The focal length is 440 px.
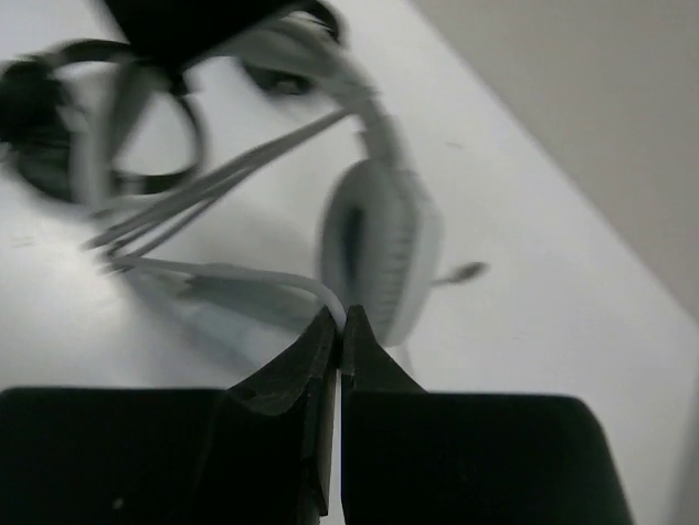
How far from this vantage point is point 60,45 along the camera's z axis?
0.423 meters

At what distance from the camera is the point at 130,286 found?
382 millimetres

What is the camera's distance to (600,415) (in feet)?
1.864

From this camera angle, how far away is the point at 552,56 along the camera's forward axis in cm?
57.0

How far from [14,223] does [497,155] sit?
0.598 meters

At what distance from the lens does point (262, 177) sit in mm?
472

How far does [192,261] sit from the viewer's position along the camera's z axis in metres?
0.411

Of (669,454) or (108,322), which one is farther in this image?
(669,454)

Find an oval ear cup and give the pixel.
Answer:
[378,244]

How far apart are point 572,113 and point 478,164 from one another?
147mm

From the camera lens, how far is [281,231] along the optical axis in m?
0.460

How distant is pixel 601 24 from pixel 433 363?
1.496ft

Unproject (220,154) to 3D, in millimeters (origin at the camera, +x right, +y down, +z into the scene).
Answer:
(-136, -114, 459)

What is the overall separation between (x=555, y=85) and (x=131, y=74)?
1.938 ft

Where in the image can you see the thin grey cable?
(218, 268)

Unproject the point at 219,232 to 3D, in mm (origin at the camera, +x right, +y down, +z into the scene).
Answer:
(-129, -30, 431)

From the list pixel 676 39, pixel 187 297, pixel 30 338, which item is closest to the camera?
pixel 30 338

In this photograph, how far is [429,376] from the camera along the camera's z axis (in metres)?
0.478

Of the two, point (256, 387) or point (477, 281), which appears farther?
point (477, 281)
